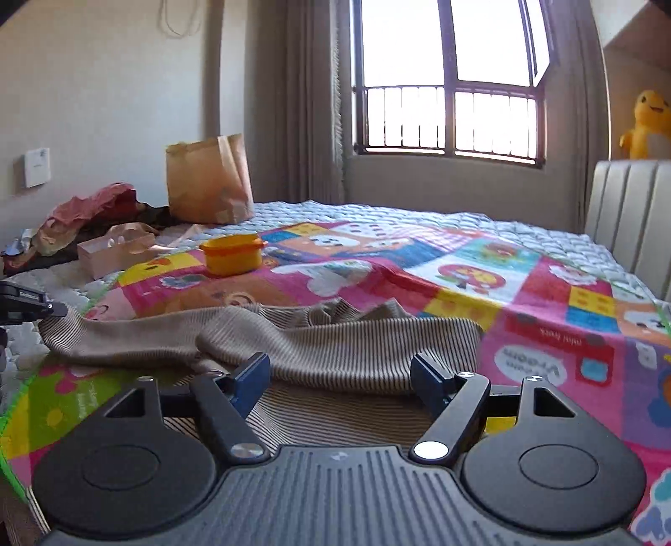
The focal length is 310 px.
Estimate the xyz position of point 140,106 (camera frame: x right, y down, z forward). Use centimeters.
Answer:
(-111.6, -101.4, 128.9)

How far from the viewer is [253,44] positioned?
1.861 meters

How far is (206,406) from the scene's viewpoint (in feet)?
0.239

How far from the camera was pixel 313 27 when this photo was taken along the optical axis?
1972mm

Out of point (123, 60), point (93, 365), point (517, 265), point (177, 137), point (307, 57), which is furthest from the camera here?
point (307, 57)

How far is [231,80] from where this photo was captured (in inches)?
68.15

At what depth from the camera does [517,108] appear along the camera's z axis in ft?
6.049

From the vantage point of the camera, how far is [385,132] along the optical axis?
7.649 feet

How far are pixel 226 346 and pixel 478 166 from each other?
2.266m

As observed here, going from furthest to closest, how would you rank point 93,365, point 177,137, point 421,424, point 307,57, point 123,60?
point 307,57 > point 177,137 > point 123,60 > point 93,365 > point 421,424

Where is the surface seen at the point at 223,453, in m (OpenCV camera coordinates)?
(-0.024, 0.035, 0.056)

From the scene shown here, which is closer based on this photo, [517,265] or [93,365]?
[93,365]

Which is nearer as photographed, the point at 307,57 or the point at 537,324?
the point at 537,324

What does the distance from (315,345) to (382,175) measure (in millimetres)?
2224

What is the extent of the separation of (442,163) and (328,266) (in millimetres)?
1964

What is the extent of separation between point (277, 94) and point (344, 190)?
1.032m

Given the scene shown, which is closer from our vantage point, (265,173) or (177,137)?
(177,137)

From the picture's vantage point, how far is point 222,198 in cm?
110.7

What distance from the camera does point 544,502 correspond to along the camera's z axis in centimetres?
3.6

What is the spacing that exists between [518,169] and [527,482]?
7.971 ft

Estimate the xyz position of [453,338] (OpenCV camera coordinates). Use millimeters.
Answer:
(120, 55, 306)

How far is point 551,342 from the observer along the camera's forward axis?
1.088ft

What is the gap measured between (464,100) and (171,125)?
211.8 centimetres
